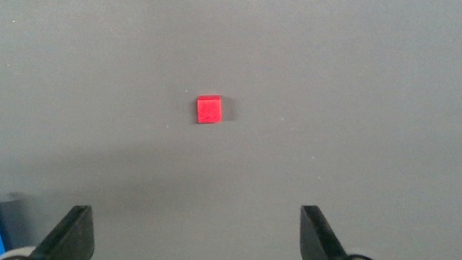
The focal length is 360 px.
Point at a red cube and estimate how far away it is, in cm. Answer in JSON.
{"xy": [209, 103], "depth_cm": 55.0}
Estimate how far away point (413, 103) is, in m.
0.591
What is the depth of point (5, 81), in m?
0.570
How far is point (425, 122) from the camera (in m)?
0.596
